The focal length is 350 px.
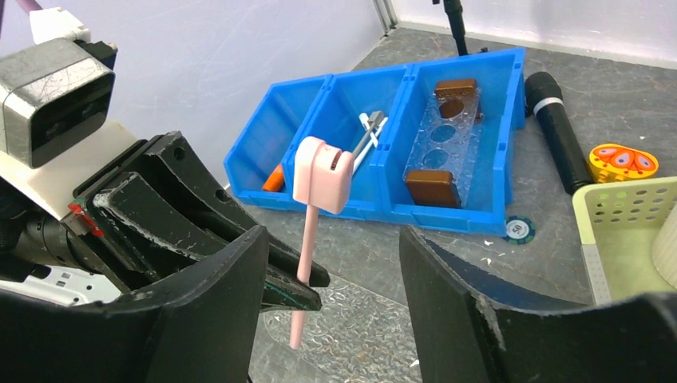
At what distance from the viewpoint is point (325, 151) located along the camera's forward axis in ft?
0.440

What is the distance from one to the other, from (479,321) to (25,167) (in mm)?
188

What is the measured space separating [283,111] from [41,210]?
1.770 feet

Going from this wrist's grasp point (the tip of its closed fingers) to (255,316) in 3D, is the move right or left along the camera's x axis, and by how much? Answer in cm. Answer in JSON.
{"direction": "left", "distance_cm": 2.7}

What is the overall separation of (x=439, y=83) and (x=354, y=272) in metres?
0.312

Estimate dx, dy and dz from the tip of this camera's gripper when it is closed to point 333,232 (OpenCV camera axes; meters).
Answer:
(-0.004, 0.048, 0.407)

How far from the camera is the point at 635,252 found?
360 millimetres

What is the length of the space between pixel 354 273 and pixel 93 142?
38.3 cm

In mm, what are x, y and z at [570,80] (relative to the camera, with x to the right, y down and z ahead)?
(359, -172, 525)

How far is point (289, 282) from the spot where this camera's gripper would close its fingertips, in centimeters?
5.7

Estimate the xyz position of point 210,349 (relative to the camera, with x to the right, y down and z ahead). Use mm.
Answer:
(-29, 37, 80)

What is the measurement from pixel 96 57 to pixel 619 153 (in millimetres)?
502

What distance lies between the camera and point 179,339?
0.064 meters

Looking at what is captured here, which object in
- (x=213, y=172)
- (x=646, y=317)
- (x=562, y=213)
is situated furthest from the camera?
(x=213, y=172)

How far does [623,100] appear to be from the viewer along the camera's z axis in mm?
468

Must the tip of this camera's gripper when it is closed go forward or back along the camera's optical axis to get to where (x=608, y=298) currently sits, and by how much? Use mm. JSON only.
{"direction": "forward", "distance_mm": 133}

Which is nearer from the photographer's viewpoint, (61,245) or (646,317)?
(646,317)

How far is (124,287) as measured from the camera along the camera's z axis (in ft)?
0.598

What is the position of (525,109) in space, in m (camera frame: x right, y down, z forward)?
(0.281, -0.123, 0.510)

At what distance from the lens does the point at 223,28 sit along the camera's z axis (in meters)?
0.678

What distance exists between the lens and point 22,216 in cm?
20.5

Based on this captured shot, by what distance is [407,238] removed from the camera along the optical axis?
0.129m

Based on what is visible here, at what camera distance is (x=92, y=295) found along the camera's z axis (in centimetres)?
43.1

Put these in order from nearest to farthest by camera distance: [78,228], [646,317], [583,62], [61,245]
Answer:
[646,317] → [78,228] → [61,245] → [583,62]

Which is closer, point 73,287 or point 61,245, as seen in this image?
point 61,245

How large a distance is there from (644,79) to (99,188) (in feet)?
2.099
